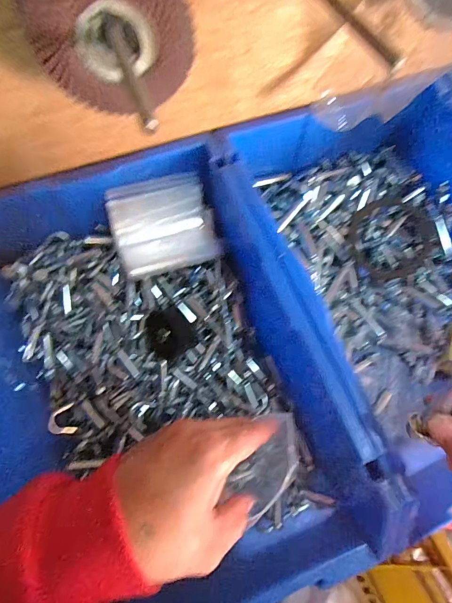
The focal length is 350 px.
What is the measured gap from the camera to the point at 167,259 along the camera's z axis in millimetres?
424

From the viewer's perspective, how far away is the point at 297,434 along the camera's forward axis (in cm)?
40.1

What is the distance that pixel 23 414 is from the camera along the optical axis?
0.372 m

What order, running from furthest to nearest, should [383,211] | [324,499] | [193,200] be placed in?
1. [383,211]
2. [193,200]
3. [324,499]

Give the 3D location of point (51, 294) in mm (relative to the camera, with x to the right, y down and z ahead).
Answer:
(-195, -8, 391)

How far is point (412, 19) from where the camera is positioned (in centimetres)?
30.5

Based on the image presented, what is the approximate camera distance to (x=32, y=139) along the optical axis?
0.329 meters

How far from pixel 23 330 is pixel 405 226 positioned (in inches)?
19.37

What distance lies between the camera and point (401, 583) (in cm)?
52.4

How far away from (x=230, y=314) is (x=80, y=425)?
0.690 ft

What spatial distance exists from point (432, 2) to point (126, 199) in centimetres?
33.6

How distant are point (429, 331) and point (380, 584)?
417mm

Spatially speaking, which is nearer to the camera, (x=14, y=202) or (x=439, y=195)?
(x=14, y=202)

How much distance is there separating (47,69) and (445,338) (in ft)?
1.570

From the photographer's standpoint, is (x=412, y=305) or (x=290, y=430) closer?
(x=290, y=430)

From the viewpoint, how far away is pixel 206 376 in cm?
40.5

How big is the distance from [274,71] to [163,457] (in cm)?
37.0

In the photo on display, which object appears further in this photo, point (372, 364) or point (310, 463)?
point (372, 364)

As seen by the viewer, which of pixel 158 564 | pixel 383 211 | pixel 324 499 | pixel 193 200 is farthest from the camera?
pixel 383 211

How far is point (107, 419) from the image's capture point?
1.277 ft

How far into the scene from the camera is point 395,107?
33.6 centimetres

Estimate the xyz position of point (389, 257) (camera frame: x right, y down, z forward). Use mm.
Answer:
(227, -60, 487)

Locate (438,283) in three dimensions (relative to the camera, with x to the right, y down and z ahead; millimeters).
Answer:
(277, -23, 458)
